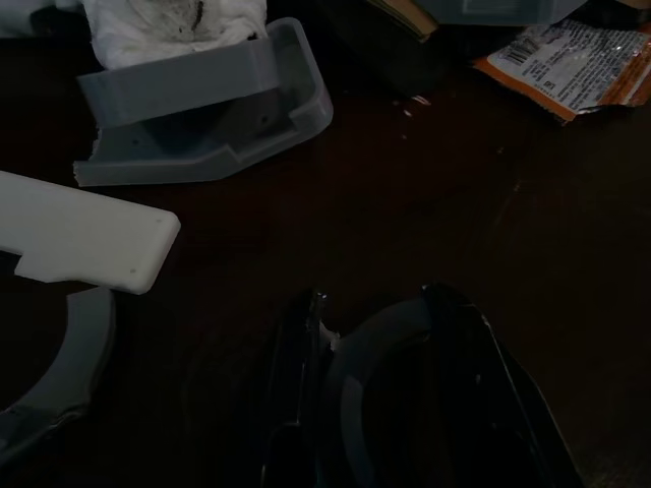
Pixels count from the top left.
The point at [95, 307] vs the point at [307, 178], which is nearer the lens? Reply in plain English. Of the point at [95, 307] and the point at [307, 178], the one in front from the camera's view is the point at [95, 307].
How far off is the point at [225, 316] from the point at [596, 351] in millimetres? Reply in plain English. The estimated distance from the point at [225, 316] to the point at [596, 351] is 102 mm.
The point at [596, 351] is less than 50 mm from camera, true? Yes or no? No.
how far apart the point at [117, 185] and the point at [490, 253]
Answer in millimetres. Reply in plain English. distance from the point at [117, 185] to the point at [490, 253] is roughly 125 mm
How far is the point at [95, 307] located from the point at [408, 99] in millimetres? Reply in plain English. From the point at [95, 307] to the point at [408, 99] it is 131 mm.
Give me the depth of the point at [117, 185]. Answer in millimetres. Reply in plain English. From where the picture was taken, the point at [117, 185] is about 139 mm away.
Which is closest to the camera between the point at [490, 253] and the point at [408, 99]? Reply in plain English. In this photo, of the point at [490, 253] and the point at [408, 99], the one closer to the camera is the point at [490, 253].
